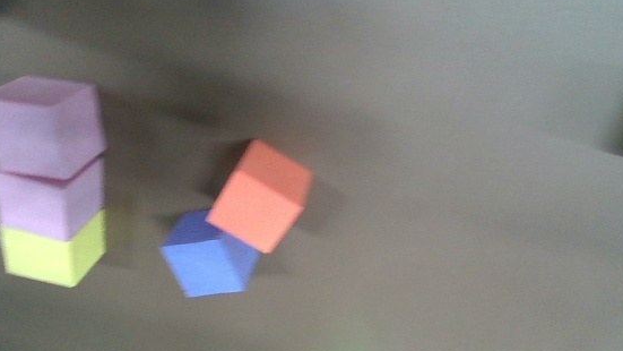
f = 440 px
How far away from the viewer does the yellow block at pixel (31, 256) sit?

16.3 inches.

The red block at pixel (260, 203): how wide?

2.5 inches.

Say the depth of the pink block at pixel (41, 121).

13.2 inches.

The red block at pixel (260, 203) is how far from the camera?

14.0 inches.

